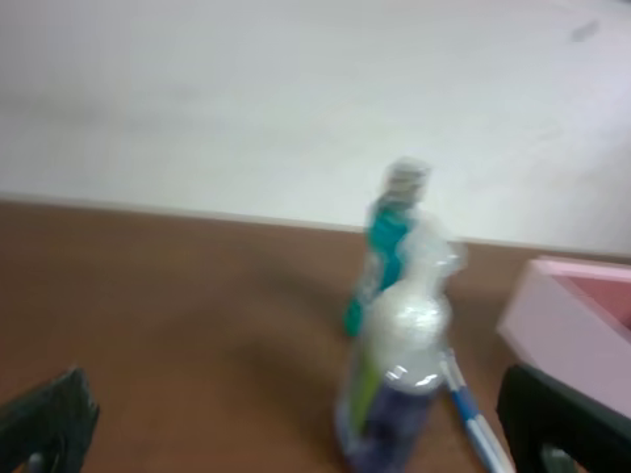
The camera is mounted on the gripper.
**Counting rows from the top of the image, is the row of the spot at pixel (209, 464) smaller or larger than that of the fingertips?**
The row number is larger for the spot at pixel (209, 464).

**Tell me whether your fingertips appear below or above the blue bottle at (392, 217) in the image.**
In the image, the fingertips are below the blue bottle at (392, 217).

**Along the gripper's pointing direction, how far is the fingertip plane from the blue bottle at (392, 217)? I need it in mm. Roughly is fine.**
Still 272mm.

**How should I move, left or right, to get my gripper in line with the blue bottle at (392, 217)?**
Right!

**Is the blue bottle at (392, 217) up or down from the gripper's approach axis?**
You'd move down.

